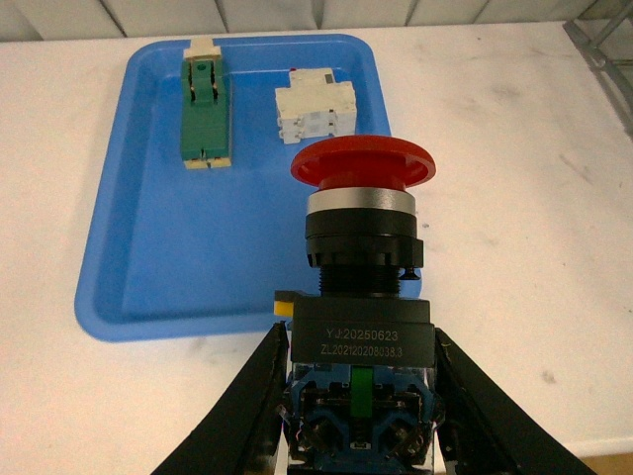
[INFO] line length the button at (362, 257) to pixel (483, 344): 268 millimeters
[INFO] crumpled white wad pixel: No crumpled white wad visible
[INFO] pixel (557, 242) z-depth: 356 millimeters
[INFO] the white counter at (515, 198) observed depth: 378 millimeters
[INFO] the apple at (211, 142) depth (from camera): Apple not visible
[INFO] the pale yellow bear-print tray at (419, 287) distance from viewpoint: Pale yellow bear-print tray not found
[INFO] measured depth of the tray at (130, 247): 341 millimeters
